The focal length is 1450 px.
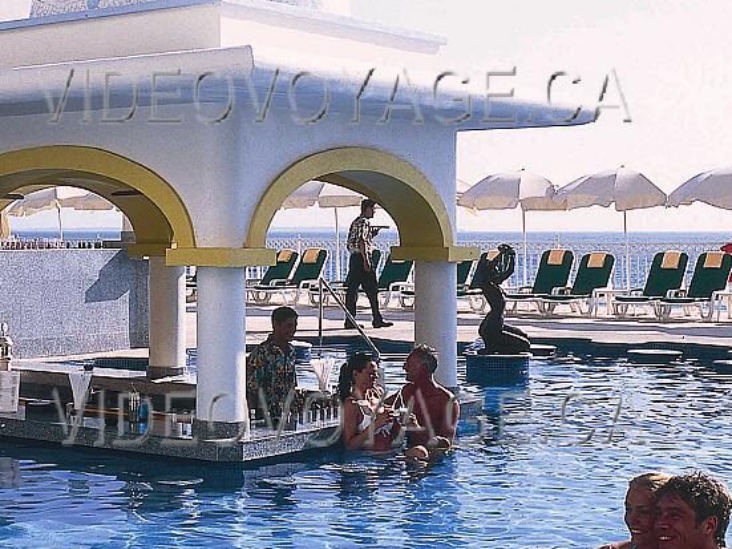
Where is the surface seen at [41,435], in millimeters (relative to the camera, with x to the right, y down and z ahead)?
(-2783, 1380, 12406)

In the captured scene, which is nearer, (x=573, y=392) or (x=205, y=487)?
(x=205, y=487)

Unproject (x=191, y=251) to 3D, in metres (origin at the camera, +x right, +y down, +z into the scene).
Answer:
(-1.36, -0.18, 11.28)

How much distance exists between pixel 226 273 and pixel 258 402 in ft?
4.37

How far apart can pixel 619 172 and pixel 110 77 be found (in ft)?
60.8

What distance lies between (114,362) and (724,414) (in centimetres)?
802

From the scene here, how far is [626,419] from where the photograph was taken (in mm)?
13743

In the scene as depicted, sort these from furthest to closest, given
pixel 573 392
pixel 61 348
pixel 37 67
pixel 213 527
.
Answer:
1. pixel 61 348
2. pixel 573 392
3. pixel 37 67
4. pixel 213 527

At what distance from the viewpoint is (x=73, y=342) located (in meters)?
19.2

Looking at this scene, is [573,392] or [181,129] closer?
[181,129]

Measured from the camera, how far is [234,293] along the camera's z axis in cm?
1140

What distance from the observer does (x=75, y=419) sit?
12.3m

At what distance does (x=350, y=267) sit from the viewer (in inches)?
868

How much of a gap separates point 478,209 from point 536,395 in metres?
13.6

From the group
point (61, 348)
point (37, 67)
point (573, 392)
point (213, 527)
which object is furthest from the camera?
point (61, 348)

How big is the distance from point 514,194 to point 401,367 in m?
11.4

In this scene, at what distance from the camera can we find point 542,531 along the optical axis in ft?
29.8

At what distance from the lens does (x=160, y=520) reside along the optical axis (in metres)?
9.47

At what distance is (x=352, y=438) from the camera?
39.0ft

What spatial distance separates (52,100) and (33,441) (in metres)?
3.14

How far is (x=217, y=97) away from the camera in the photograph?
1077 centimetres

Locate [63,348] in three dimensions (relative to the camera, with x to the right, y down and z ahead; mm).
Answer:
(-4004, 983, 19097)
